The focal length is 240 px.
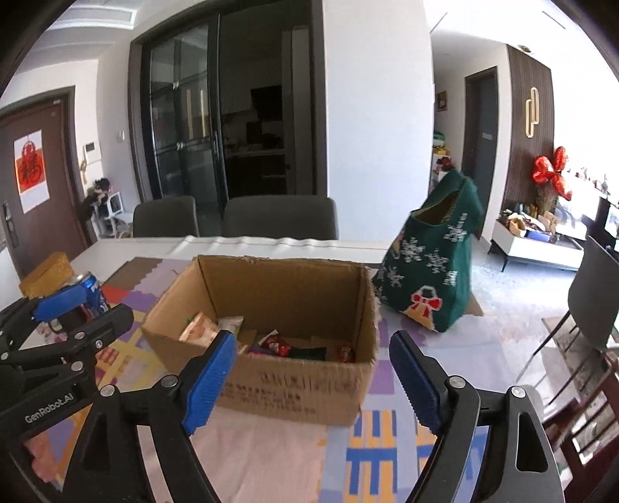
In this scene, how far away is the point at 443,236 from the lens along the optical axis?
31.4 cm

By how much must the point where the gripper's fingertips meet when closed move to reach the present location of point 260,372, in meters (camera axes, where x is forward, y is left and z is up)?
(0.053, 0.044, -0.051)

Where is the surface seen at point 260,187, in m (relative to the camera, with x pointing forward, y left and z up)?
(3.352, 0.772, 1.168)

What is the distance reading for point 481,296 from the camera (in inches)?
58.56

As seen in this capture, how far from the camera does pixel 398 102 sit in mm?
1009

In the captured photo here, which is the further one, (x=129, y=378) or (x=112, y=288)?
(x=112, y=288)

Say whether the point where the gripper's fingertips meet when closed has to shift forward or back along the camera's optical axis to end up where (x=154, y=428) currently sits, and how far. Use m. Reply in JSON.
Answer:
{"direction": "back", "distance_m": 0.081}

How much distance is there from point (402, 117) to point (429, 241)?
1109 millimetres

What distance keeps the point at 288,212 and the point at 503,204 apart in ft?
7.62

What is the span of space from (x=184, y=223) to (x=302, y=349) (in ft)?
2.48

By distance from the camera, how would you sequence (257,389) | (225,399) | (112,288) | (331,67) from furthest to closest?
(331,67)
(112,288)
(225,399)
(257,389)

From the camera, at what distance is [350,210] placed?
55.06 inches

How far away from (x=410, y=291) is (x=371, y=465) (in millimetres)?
261

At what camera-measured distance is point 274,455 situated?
0.21 meters

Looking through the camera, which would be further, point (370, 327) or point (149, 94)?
point (149, 94)

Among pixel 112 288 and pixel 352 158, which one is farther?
pixel 352 158

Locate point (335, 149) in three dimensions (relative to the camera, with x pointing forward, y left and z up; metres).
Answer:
(1.213, -0.126, 0.649)

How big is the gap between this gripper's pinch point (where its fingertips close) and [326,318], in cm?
20.8

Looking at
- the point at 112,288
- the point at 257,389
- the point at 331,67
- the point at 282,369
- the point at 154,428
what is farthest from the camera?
the point at 331,67

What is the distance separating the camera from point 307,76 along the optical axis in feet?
3.67

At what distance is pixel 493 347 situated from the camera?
0.32 m

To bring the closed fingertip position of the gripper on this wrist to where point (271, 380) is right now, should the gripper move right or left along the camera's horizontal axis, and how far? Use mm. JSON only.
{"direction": "left", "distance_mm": 37}

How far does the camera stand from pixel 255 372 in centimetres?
18.4

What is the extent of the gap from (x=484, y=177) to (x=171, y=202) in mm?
3234

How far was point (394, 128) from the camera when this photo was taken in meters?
1.09

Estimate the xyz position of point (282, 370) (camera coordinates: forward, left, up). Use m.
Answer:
(0.175, 0.024, -0.082)

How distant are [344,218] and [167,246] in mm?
1024
